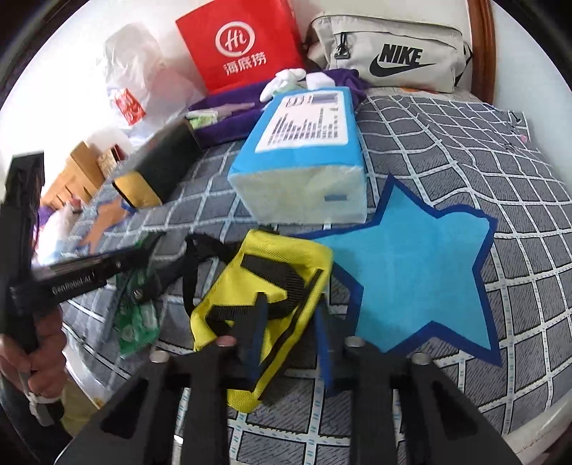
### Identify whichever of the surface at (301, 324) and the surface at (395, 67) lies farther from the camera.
The surface at (395, 67)

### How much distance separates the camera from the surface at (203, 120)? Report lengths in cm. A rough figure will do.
30 centimeters

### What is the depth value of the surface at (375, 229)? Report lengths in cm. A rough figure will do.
15 centimeters

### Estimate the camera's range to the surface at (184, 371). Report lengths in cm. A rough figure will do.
6 centimeters

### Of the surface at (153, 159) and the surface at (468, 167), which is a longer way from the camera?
The surface at (153, 159)

